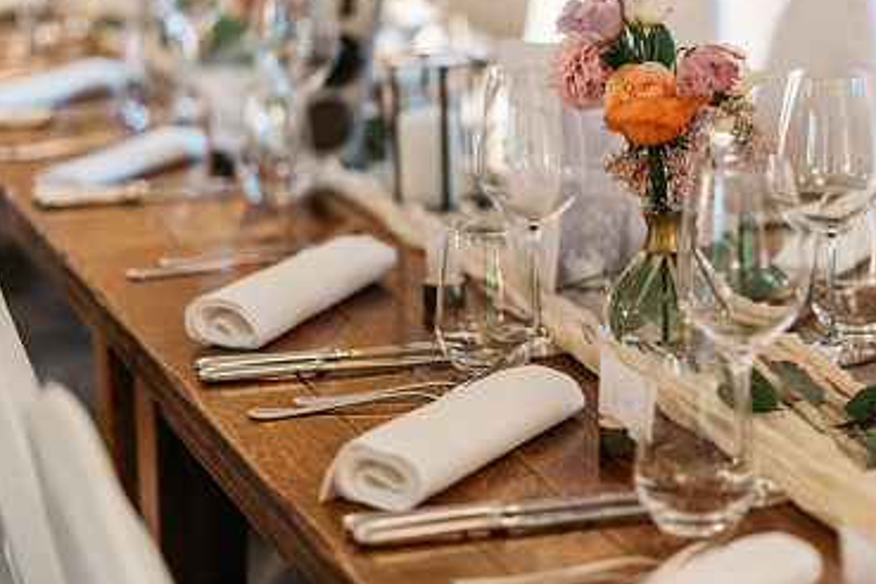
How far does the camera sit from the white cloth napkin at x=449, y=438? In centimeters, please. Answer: 142 cm.
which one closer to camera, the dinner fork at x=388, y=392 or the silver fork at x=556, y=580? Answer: The silver fork.
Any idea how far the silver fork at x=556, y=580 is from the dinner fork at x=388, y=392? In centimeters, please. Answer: 31 cm.
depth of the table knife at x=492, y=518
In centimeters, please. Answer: 136 cm.
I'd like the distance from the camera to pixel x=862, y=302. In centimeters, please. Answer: 166 cm.
